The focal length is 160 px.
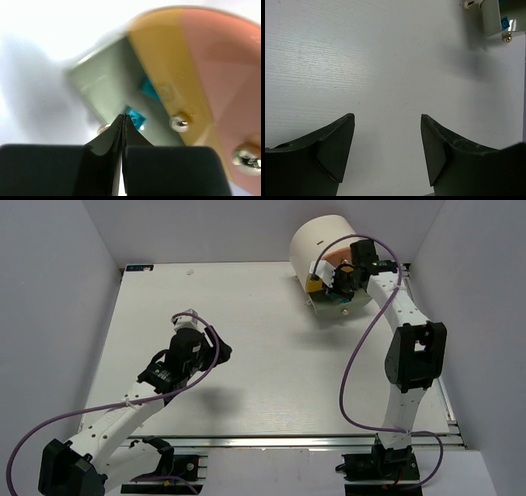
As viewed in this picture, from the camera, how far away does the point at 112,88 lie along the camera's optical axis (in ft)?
0.916

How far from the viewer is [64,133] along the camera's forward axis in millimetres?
268

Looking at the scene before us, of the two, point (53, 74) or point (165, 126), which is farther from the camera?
point (165, 126)

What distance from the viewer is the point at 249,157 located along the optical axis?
0.357ft

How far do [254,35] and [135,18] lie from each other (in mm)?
217

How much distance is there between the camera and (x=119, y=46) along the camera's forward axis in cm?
26.3

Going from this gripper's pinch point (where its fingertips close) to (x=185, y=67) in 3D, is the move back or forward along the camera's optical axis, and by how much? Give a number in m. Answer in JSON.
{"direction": "back", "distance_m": 0.023}

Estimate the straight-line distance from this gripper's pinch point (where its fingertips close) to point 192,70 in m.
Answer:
0.072

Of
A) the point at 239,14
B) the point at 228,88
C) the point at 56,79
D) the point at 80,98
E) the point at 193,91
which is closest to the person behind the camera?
the point at 228,88

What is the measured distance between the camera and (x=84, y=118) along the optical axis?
275 mm

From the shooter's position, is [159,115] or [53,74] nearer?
[53,74]

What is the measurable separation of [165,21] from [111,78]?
0.171 m

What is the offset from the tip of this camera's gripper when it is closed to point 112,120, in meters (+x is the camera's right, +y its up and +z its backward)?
(-0.027, -0.021, -0.149)

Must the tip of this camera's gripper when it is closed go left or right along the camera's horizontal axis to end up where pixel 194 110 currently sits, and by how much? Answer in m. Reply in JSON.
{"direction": "right", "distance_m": 0.068}

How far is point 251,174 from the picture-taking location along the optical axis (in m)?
0.110

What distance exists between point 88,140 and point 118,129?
20.5 centimetres

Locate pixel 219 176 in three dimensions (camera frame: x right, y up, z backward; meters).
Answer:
(0.017, -0.015, -0.030)

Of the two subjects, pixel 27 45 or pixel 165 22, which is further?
pixel 27 45

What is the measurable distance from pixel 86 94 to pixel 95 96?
15 millimetres

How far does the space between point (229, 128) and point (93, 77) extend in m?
0.203

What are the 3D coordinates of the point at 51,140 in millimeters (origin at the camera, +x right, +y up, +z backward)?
(-132, -67, -263)

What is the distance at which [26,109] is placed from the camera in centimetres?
23.6

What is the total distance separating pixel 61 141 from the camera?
0.888 feet

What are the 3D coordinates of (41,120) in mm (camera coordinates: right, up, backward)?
(-140, -32, -248)

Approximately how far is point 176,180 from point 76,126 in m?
0.265

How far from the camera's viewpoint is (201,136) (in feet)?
0.575

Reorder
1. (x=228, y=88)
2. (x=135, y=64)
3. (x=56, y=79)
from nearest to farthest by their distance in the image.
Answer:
(x=228, y=88) → (x=56, y=79) → (x=135, y=64)
